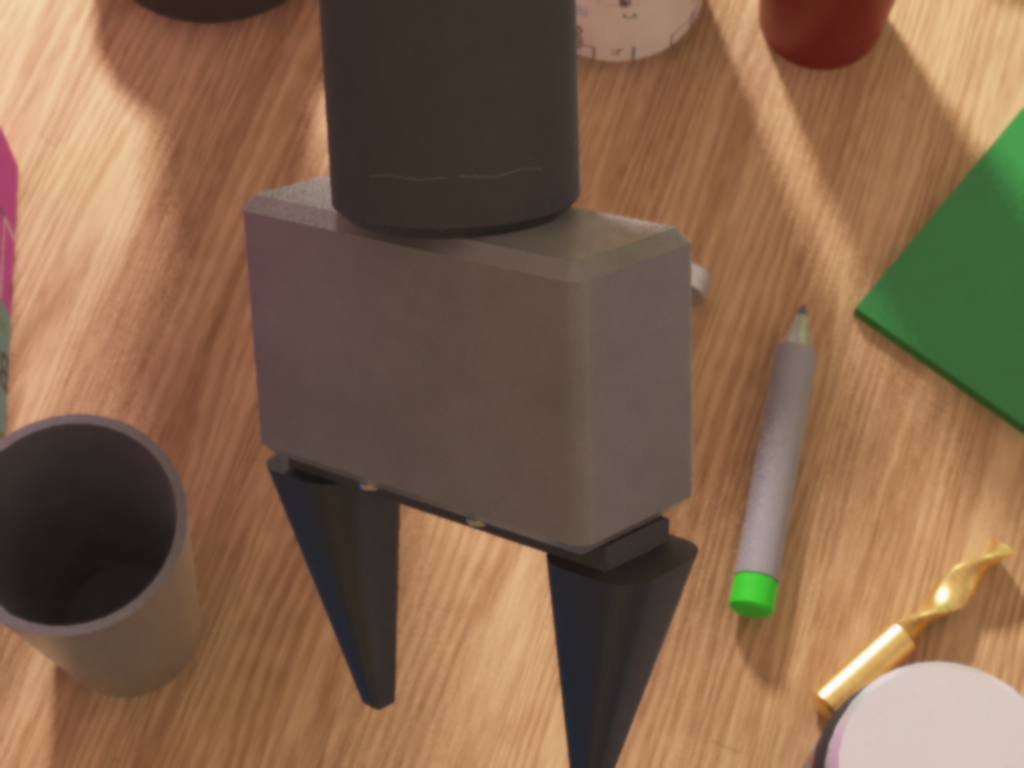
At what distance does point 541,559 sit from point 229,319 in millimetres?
142

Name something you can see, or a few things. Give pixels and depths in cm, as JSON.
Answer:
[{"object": "marker", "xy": [774, 472], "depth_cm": 69.9}]

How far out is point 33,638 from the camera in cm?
59.4

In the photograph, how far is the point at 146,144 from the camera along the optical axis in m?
0.767

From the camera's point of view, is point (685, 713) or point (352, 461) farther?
point (685, 713)

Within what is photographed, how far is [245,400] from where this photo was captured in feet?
2.382

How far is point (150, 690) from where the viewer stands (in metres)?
0.680

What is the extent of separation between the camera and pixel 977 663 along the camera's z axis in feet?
2.257

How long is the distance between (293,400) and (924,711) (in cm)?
20.0

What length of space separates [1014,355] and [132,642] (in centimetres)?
32.0

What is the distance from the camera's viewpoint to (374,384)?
45.9 centimetres

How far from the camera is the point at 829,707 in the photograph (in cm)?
67.0

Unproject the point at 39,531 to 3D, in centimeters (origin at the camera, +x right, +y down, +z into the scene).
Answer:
(-14.8, 4.6, 65.1)

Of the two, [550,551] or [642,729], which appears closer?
[550,551]

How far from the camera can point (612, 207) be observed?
2.483 ft

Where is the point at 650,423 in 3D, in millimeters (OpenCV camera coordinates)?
(29, 8, 437)

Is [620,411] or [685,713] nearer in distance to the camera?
[620,411]

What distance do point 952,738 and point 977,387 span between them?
0.634 ft
